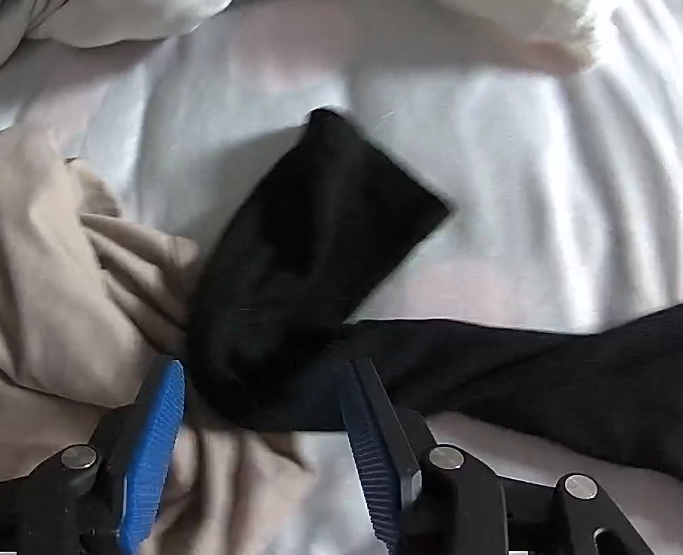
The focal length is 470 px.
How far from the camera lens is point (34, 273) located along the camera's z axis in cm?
15.5

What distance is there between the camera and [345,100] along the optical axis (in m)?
0.214

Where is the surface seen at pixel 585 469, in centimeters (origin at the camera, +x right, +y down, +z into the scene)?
(10.7, 8.2, 17.0)

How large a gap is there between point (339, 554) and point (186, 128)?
0.693ft

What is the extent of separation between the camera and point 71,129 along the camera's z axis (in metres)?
0.230

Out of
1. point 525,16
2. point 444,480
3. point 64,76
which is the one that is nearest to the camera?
point 444,480

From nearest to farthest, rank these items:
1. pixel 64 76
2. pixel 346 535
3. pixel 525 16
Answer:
pixel 346 535 → pixel 525 16 → pixel 64 76

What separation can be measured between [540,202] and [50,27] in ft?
1.004

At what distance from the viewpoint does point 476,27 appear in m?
0.216

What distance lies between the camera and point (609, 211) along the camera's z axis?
0.614ft

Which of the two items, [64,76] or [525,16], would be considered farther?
[64,76]

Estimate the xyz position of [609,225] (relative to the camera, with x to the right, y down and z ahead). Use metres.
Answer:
(0.122, -0.020, 0.186)

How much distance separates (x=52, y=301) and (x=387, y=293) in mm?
132

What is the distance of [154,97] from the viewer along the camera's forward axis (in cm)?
22.6

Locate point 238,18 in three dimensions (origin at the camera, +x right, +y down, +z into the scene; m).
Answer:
(-0.054, -0.146, 0.232)

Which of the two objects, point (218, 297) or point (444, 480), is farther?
point (218, 297)

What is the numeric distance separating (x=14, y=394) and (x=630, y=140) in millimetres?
301

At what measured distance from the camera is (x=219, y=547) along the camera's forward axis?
153mm

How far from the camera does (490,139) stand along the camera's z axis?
0.197 m

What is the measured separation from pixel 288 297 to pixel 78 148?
6.16 inches

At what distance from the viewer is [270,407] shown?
16.4 cm

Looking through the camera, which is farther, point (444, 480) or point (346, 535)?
point (346, 535)

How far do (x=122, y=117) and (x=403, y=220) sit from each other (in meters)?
0.162
